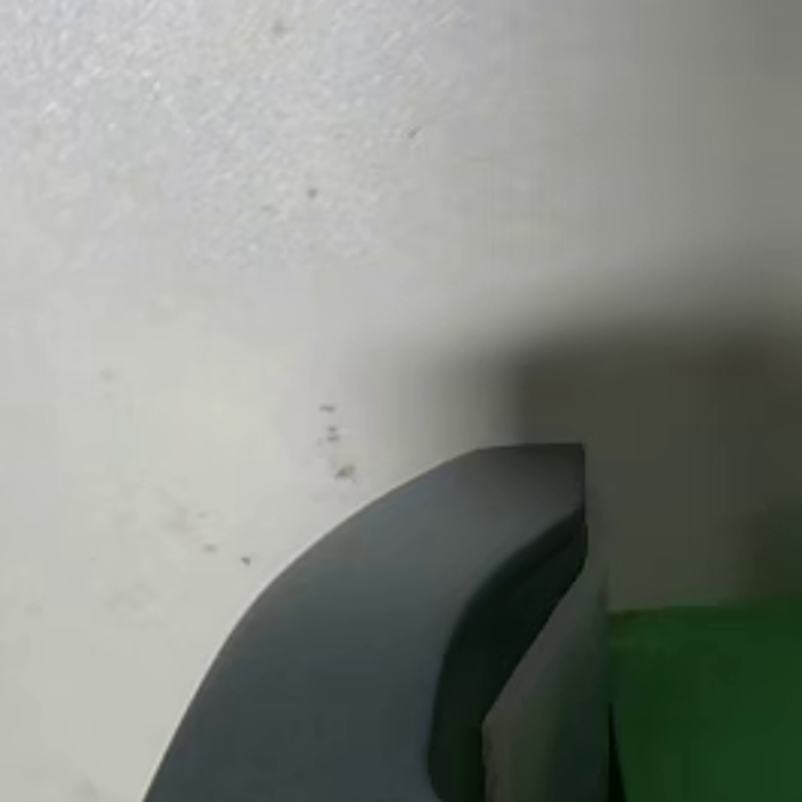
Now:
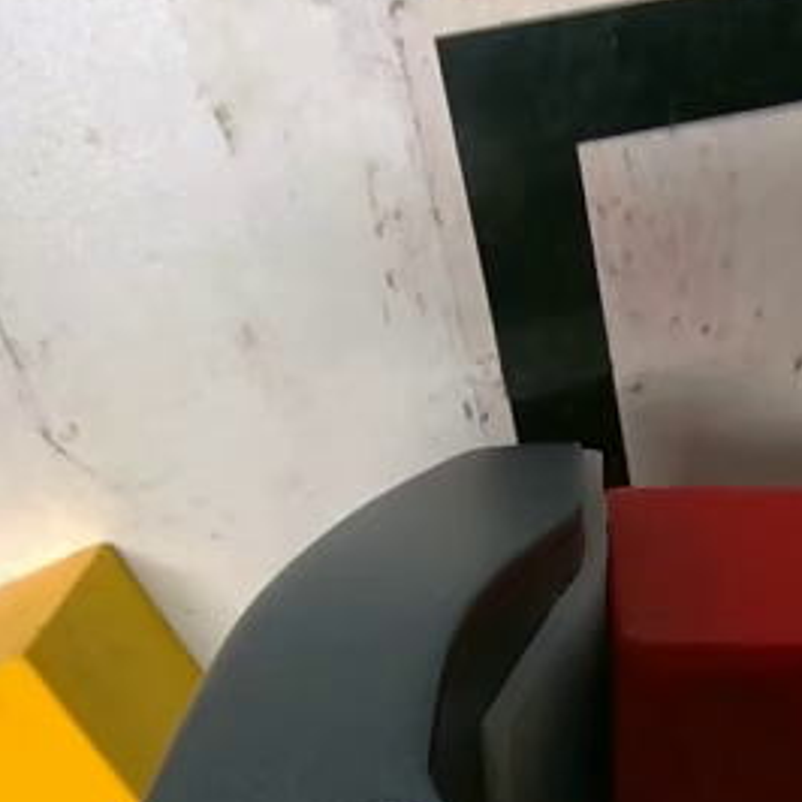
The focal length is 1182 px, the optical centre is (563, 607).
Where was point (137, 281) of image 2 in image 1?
out of view
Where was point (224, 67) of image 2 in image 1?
out of view
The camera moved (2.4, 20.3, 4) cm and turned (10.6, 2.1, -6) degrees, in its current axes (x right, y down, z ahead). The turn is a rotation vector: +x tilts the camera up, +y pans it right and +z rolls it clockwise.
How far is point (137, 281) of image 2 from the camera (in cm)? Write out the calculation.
Same point in image 1: out of view, so can't triangulate
Depth: about 18.8 cm
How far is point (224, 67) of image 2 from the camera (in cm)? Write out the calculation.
Same point in image 1: out of view, so can't triangulate
Depth: about 17.3 cm
